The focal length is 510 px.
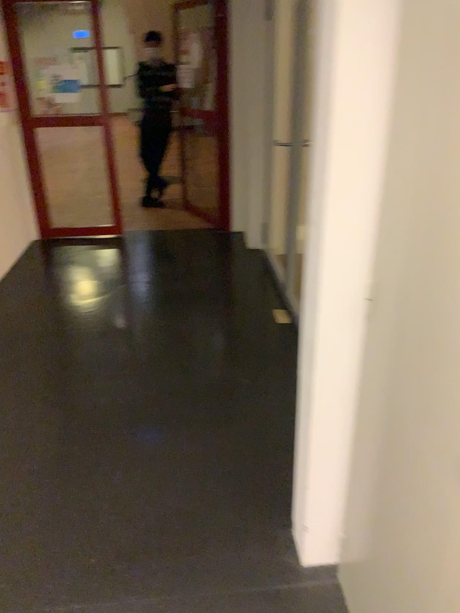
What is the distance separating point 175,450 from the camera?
7.04ft

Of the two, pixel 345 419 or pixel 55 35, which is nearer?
pixel 345 419

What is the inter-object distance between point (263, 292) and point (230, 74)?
2086 millimetres

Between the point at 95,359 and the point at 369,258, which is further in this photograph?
the point at 95,359

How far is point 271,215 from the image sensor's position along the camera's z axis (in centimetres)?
442

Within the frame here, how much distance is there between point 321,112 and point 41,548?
62.7 inches

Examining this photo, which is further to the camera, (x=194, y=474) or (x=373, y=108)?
(x=194, y=474)

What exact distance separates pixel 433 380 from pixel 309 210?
0.47m

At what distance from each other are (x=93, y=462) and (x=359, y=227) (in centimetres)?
152

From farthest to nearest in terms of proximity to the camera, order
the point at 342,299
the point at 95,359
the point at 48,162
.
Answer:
the point at 48,162 > the point at 95,359 > the point at 342,299

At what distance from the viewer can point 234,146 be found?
4762 millimetres

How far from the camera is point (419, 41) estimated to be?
0.90 meters

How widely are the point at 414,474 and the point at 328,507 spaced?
1.90 feet

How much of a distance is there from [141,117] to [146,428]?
10.5ft

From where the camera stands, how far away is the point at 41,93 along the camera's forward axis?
441 cm

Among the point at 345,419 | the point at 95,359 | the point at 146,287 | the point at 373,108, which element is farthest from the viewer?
the point at 146,287

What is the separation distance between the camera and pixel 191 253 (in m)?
4.50

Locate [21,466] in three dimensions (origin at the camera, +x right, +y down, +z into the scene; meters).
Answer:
(-0.84, 0.67, 2.05)

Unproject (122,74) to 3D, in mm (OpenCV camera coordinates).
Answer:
(-923, -1950, 4402)

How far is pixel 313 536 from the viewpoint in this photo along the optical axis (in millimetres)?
1608

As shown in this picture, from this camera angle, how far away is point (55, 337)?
3.11 meters

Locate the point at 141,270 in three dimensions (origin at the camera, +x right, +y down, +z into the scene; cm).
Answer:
(-71, -24, 414)

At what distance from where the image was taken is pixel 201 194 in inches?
196
